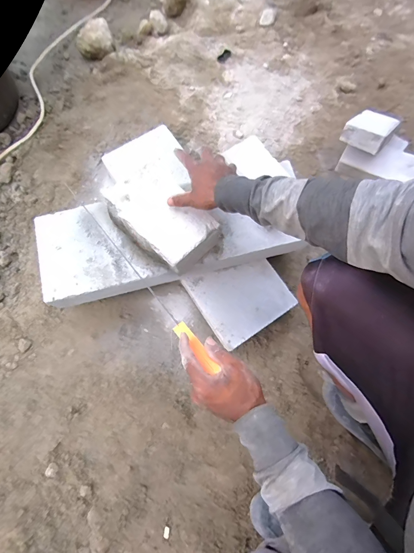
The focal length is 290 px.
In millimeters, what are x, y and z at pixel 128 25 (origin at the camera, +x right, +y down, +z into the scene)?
(-318, -1013, 1174)

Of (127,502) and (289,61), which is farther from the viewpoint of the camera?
(289,61)

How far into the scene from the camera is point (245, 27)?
3.567ft

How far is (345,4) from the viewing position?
1116 mm

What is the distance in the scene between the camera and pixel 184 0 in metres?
1.134

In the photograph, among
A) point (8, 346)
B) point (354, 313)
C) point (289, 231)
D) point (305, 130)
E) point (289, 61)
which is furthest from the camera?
point (289, 61)

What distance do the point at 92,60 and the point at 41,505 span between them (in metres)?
1.360

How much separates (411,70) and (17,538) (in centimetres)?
168.7

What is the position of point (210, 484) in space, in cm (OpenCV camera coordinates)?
(0.8, 43.9, 61.5)

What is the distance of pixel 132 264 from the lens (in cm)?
61.5

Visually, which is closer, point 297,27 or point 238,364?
point 238,364

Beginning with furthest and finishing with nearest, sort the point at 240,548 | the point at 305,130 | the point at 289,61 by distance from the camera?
the point at 289,61 → the point at 305,130 → the point at 240,548

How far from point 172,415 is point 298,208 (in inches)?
21.50

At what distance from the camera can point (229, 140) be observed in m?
0.896

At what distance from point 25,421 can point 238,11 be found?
4.976ft

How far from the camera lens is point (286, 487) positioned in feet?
1.068

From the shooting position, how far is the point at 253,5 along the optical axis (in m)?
1.108

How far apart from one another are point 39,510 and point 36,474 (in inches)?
2.74

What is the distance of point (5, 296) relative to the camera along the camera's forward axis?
799 millimetres

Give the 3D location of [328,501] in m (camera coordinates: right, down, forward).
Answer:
(0.134, 0.247, 0.320)

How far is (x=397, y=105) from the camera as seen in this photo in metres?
0.970

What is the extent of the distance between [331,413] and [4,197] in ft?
3.591

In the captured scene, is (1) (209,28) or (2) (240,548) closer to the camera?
(2) (240,548)
